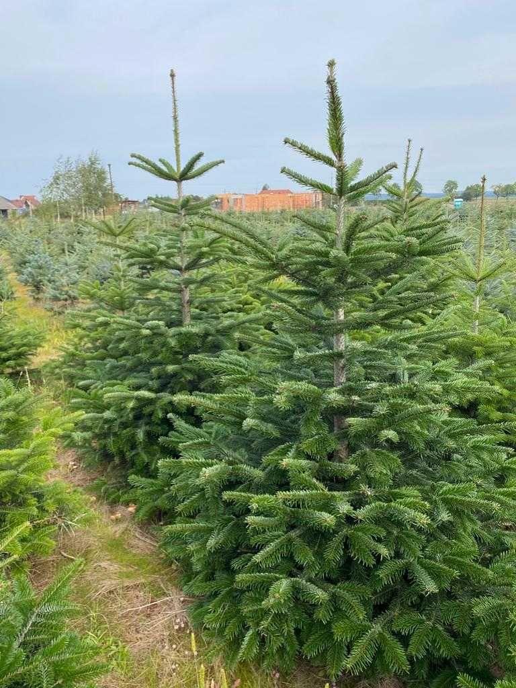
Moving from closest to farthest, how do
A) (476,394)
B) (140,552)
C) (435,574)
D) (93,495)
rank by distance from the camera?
1. (435,574)
2. (476,394)
3. (140,552)
4. (93,495)

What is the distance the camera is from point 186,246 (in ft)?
14.0

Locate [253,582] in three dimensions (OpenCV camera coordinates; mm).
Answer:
(-22, 1184, 2246)

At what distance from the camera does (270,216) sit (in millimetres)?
28734

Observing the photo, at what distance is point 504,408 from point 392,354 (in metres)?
1.56

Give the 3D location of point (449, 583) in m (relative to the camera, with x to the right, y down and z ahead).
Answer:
(0.96, 1.20, 2.27)

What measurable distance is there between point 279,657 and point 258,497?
3.05 ft

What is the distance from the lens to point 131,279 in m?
4.21

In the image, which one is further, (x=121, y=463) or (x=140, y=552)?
(x=121, y=463)

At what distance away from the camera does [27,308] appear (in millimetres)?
11492

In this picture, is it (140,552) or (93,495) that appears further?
(93,495)

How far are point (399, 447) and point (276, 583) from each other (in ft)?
3.48

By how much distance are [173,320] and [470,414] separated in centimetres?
278

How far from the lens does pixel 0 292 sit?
908 cm

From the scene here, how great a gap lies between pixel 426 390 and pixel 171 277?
9.72 feet

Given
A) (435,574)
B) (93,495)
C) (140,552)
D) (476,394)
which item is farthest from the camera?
(93,495)

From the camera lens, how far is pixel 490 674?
2.15 metres

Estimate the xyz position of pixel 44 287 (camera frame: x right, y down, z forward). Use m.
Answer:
(-5.38, -1.43, 11.38)

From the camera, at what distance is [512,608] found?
2021mm

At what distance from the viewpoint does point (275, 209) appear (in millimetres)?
35719

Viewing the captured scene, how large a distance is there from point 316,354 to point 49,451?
1.88 metres

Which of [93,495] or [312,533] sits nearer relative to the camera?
[312,533]

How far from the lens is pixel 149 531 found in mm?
3641
